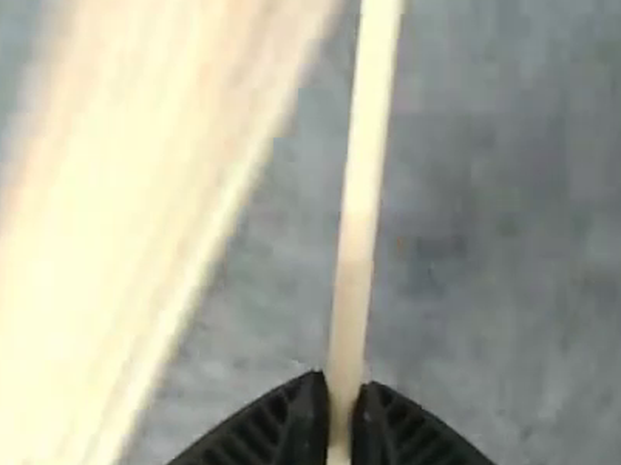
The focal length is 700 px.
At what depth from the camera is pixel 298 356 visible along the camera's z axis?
0.587ft

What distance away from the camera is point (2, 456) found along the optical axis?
0.623 feet

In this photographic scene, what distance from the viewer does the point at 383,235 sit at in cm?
17.5

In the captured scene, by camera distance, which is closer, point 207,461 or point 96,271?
point 207,461

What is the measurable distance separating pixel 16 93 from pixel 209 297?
2.87 inches

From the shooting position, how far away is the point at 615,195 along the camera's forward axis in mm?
167

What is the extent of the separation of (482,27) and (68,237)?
0.382ft

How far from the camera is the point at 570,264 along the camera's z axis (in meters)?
0.169

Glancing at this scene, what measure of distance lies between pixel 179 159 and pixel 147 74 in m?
0.022

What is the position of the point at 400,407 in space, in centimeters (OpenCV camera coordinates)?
(1.6, 3.0, 11.9)

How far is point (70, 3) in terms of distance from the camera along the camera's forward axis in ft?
0.609

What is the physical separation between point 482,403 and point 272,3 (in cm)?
11.2

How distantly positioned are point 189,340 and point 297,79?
72 millimetres

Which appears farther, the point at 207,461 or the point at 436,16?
the point at 436,16

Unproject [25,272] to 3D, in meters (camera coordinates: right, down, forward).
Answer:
(-0.074, 0.011, 0.188)

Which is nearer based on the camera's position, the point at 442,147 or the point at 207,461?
the point at 207,461

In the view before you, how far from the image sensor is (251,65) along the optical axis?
178 mm

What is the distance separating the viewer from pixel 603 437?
169 mm

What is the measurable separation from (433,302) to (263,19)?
0.267ft

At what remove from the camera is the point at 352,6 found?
17.5 centimetres

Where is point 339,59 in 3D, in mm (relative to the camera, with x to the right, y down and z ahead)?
(7, -42, 176)
